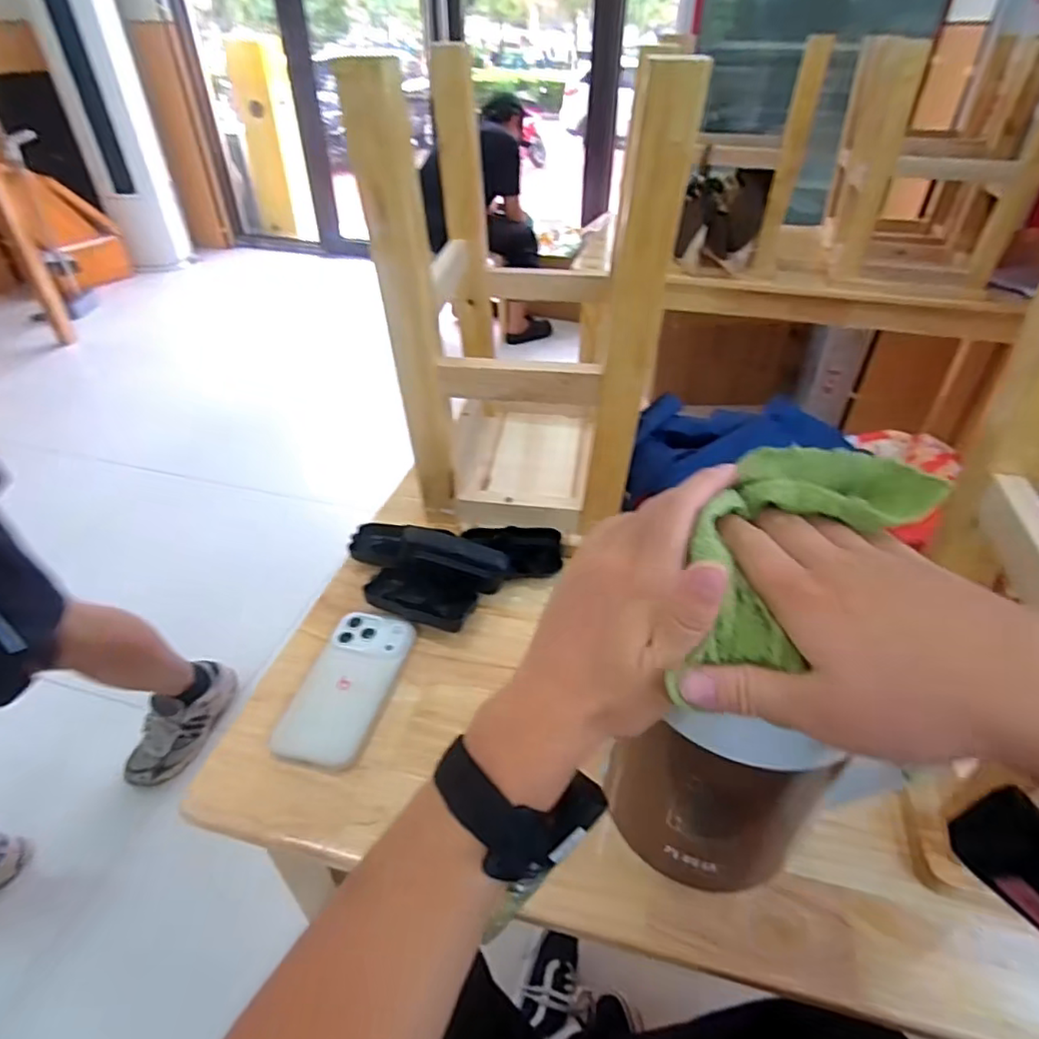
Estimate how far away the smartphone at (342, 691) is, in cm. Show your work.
Opposite edges: (389, 616), (302, 764)
Physical size across the line of sight ≈ 15.2 cm
Size in the image = √((389 − 302)² + (764 − 616)²) = 172 px
Focal length ≈ 610 px
Depth = focal length × physical size / size in the image = 610 × 15.2 / 172 = 53.9 cm
